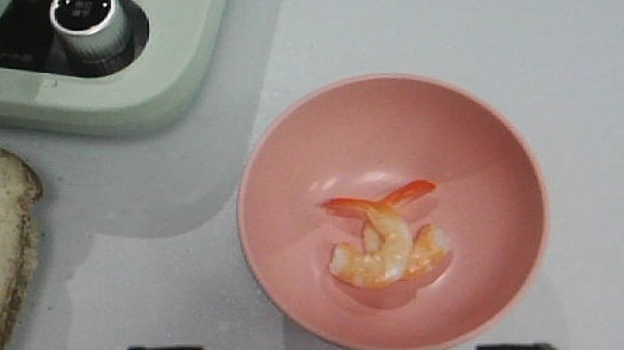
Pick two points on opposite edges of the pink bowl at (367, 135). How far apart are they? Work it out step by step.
Real size ≈ 13.2 cm
Opposite edges: (239, 215), (546, 215)
Size in pixels = 546 - 239 = 307 px
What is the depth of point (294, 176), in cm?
34.0
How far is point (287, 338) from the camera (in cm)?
33.9
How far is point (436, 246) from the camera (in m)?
0.336
